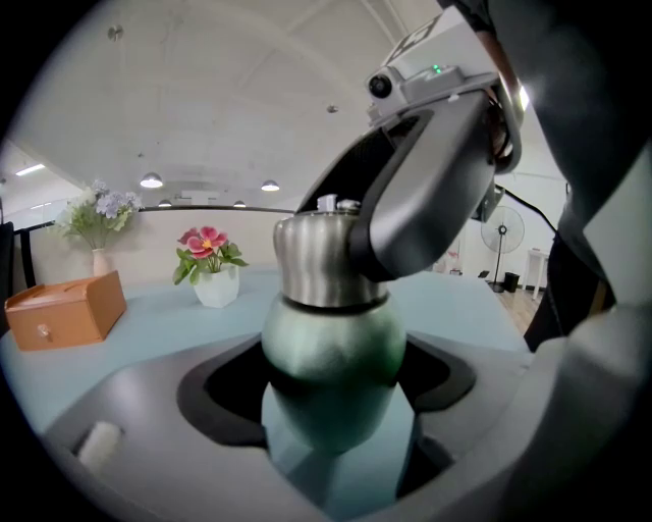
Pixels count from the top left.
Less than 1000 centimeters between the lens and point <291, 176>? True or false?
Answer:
true
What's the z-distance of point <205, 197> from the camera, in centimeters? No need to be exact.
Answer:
413 centimeters
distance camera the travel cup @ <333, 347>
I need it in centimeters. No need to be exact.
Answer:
7 centimeters
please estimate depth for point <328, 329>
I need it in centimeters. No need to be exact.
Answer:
7 centimeters
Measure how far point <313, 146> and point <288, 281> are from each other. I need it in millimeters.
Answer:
4527 millimeters
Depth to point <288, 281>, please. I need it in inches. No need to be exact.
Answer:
3 inches
